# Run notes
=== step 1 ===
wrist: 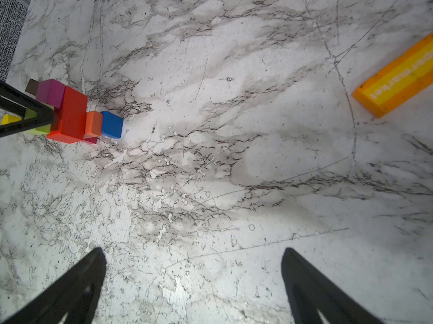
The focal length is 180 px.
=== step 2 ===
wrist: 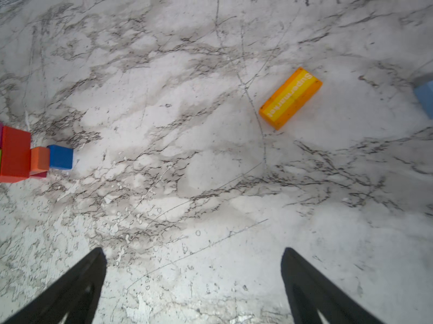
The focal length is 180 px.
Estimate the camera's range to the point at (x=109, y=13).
The camera is separated from the point at (x=109, y=13) by 11.1 in.
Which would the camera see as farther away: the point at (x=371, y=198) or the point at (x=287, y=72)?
In this photo, of the point at (x=371, y=198) and the point at (x=287, y=72), the more distant one is the point at (x=287, y=72).
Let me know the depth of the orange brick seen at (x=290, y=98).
The range from the camera to the orange brick seen at (x=290, y=98) is 7.6 in.
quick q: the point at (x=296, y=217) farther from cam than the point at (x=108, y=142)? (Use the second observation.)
no
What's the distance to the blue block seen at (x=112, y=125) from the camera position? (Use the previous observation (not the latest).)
In camera coordinates, the blue block seen at (x=112, y=125) has a depth of 9.5 in.
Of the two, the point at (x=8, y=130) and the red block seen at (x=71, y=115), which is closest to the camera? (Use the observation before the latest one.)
Depth-wise, of the point at (x=8, y=130) and the red block seen at (x=71, y=115), the nearer is the point at (x=8, y=130).
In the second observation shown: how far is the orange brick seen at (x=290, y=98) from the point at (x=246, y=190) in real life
distance from the point at (x=246, y=190) to the orange brick seen at (x=290, y=98) is roughly 3.9 in
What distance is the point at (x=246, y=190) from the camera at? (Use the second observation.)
From where the picture was taken, the point at (x=246, y=190) is about 7.9 in away.
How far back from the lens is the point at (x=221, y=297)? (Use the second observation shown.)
The scene depth at the point at (x=221, y=297) is 7.5 in.
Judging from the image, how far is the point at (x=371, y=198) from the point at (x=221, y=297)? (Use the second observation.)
The real-world distance between the point at (x=371, y=198) and the point at (x=221, y=297) is approximately 6.5 in.
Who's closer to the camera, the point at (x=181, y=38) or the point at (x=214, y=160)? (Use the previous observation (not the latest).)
In the comparison between the point at (x=181, y=38) and the point at (x=214, y=160), the closer to the camera is the point at (x=214, y=160).
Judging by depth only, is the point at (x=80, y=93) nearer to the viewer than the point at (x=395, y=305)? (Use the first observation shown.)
no
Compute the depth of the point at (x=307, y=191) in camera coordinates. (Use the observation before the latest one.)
The scene depth at the point at (x=307, y=191) is 6.8 in.
